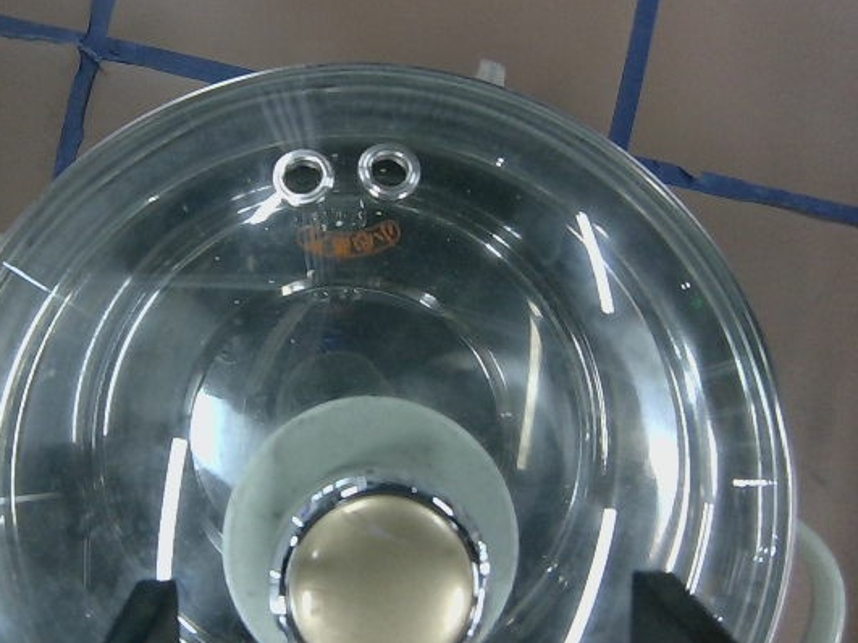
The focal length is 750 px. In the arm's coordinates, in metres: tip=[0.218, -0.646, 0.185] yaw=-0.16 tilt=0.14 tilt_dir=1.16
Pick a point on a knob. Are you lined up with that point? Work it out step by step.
Knob: at (383, 584)
Where the gripper would land: (401, 597)
Gap right in the image ≈ -0.004 m
Gap up in the image ≈ 0.007 m
Image right, in the arm's axes = (cos(yaw), sin(yaw)) = (cos(-0.16), sin(-0.16)) = (0.987, -0.159)
Image up, in the arm's axes = (-sin(yaw), cos(yaw)) = (0.159, 0.987)
Move = gap right * image right + gap up * image up = -0.004 * (0.987, -0.159) + 0.007 * (0.159, 0.987) = (-0.003, 0.008) m
New position = tip + move = (0.218, -0.646) + (-0.003, 0.008) = (0.215, -0.638) m
Length of the move = sqrt((-0.003)^2 + 0.008^2) = 0.009 m
Lined up (within 0.02 m)? 0.009 < 0.02, so yes
